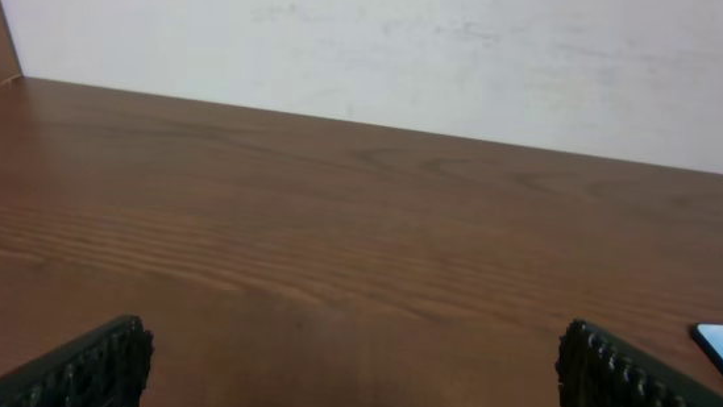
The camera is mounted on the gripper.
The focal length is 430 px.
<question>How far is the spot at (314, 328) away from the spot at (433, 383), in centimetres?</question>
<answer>Approximately 8.6 centimetres.</answer>
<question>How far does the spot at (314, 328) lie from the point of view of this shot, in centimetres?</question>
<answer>It's roughly 29.7 centimetres from the lens.</answer>
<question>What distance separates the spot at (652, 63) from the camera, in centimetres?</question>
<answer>Somewhere near 54.7 centimetres.</answer>
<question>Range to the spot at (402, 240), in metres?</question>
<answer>0.391 metres, roughly.</answer>
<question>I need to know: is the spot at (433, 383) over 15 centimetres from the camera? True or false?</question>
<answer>True</answer>
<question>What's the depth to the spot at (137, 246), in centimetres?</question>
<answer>About 34.3 centimetres.</answer>
